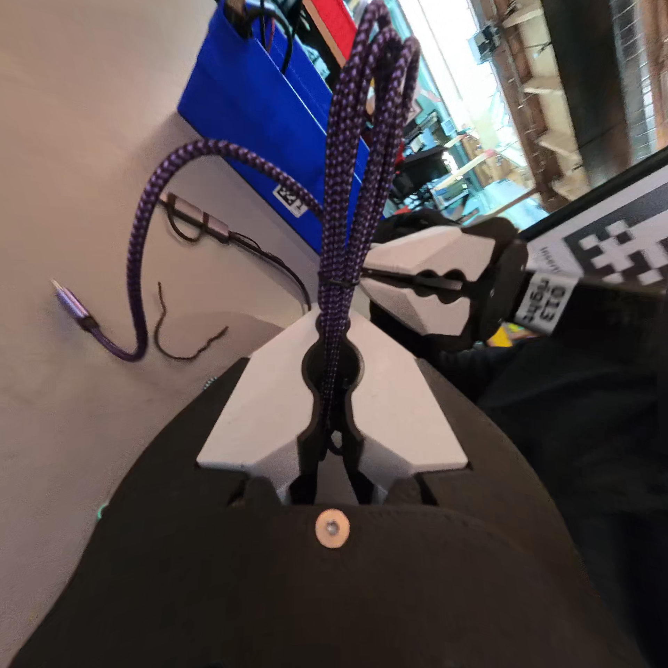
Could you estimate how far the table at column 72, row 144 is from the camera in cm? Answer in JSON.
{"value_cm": 17.9}
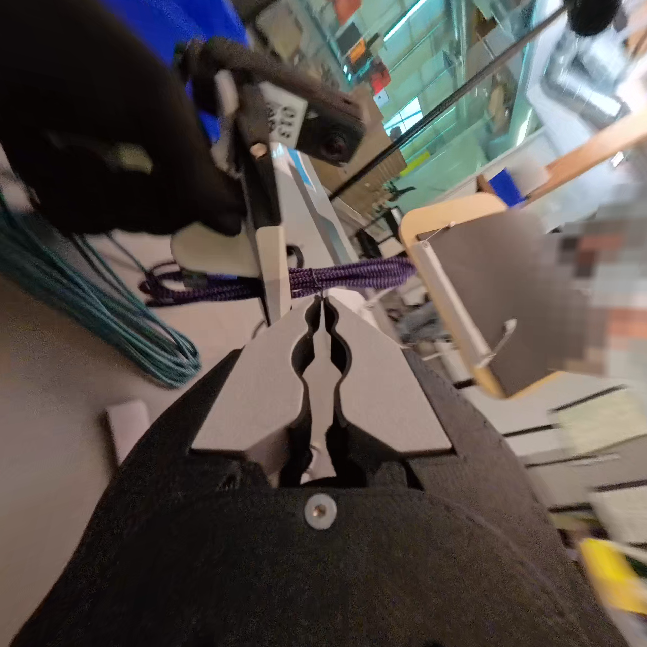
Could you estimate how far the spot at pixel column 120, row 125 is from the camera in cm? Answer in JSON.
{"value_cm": 12.6}
